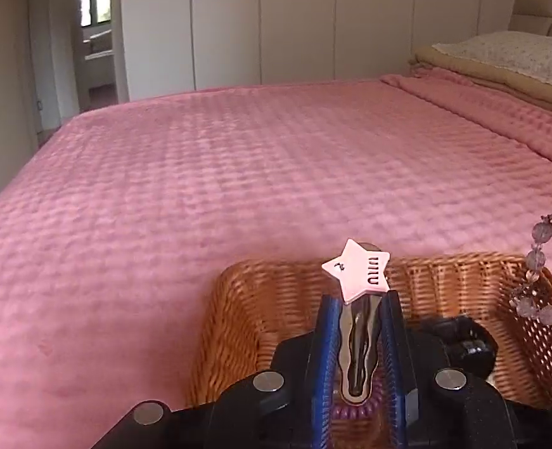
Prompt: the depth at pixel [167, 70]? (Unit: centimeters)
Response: The depth is 182.7 cm.

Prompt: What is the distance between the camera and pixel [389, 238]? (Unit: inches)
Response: Maybe 17.7 in.

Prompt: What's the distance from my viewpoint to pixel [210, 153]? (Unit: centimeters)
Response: Depth: 73.2 cm.

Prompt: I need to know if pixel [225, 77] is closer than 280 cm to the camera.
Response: Yes

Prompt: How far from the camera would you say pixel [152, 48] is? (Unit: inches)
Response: Somewhere near 69.0 in.

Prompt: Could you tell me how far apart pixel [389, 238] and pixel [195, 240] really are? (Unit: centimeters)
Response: It's about 23.5 cm.

